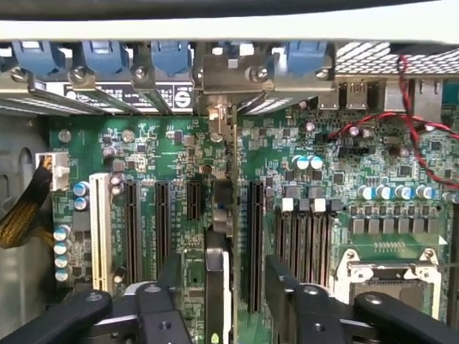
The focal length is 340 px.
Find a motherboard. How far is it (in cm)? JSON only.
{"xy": [346, 207], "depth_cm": 23.0}
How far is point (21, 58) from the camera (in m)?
0.099
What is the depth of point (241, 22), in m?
0.070
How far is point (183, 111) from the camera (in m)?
0.214
